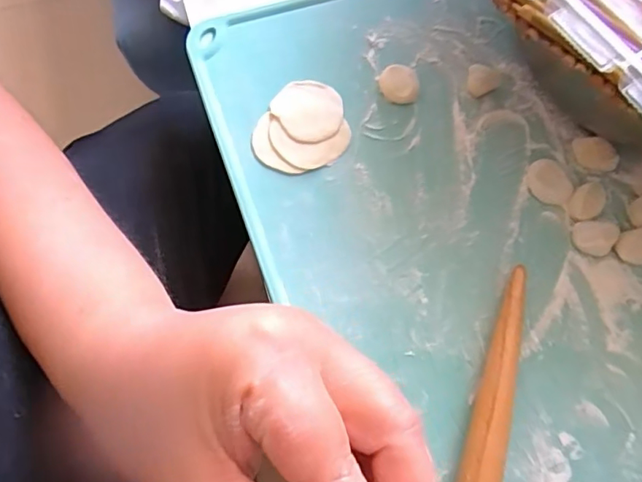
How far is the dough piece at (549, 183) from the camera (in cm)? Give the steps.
Edge pixels: (525, 183), (572, 183)
Physical span ~ 3.7 cm
Span in the image = 572 - 525 = 47 px
Focal length ~ 530 px
Depth = focal length * physical span / span in the image = 530 * 3.7 / 47 = 41.7 cm
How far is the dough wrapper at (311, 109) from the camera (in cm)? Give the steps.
Edge pixels: (269, 111), (344, 111)
Physical span ~ 6.1 cm
Span in the image = 344 - 269 = 75 px
Depth = focal length * physical span / span in the image = 530 * 6.1 / 75 = 43.1 cm
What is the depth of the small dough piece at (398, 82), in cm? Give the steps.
Edge pixels: (376, 84), (419, 84)
Physical span ~ 3.5 cm
Span in the image = 419 - 376 = 43 px
Depth = focal length * physical span / span in the image = 530 * 3.5 / 43 = 43.1 cm
